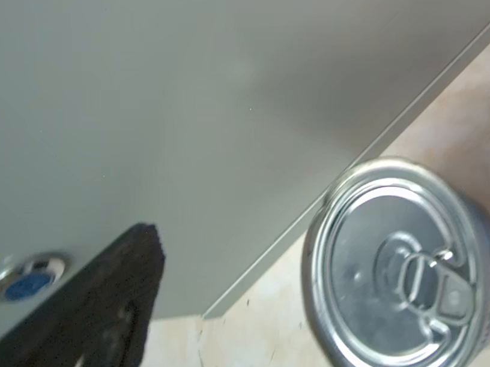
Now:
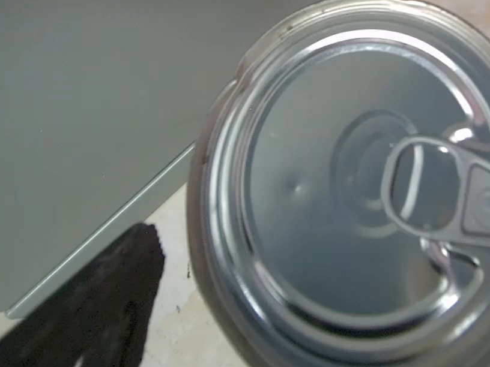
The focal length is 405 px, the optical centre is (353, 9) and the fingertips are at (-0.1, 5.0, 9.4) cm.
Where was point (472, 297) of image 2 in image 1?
[443, 350]
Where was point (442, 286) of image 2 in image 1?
[423, 343]
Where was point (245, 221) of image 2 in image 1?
[330, 291]
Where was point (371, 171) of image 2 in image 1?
[395, 270]
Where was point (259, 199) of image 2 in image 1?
[337, 279]
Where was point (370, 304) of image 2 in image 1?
[387, 347]
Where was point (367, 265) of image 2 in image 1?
[390, 326]
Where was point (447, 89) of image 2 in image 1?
[436, 224]
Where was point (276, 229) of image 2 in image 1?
[345, 298]
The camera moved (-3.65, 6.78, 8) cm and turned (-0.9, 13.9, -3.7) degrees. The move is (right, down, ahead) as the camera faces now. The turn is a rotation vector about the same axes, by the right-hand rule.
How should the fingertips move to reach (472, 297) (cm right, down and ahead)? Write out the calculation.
Match in image 1: (443, 350)
Lens distortion: small
Without the rotation = (443, 350) rotated by (0.9, -13.9, 3.7) degrees = (322, 335)
Disparity in x = 322 - 472 = -150 px
Pixels from centre = 322 - 353 = -31 px
Depth = (focal length × move right - pixels from centre × move ahead) / disparity = (405 × (-3.65) - (-31) × 8) / (-150) = (-1478.25 - (-248)) / (-150) = -1230.25 / (-150) = 8.2 cm
Right of the camera ≈ 2.4 cm
Down from the camera ≈ 5.5 cm
From the fingertips = (right, down, depth) - fingertips = (2.4, 5.5, 8.2) - (-0.1, 5.0, 9.4) = (2.5, 0.5, -1.2) cm
Between the fingers? maybe
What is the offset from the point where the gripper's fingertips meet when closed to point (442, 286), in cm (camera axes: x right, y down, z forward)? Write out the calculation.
Match in image 1: (423, 343)
Lens distortion: small
Without the rotation = (423, 343) rotated by (0.9, -13.9, 3.7) degrees = (303, 331)
Disparity in x = 303 - 442 = -139 px
Pixels from centre = 303 - 353 = -50 px
Depth = (focal length × move right - pixels from centre × move ahead) / disparity = (405 × (-3.65) - (-50) × 8) / (-139) = (-1478.25 - (-400)) / (-139) = -1078.25 / (-139) = 7.8 cm
Right of the camera ≈ 1.7 cm
Down from the camera ≈ 5.0 cm
From the fingertips = (right, down, depth) - fingertips = (1.7, 5.0, 7.8) - (-0.1, 5.0, 9.4) = (1.8, 0.0, -1.6) cm
Between the fingers? yes
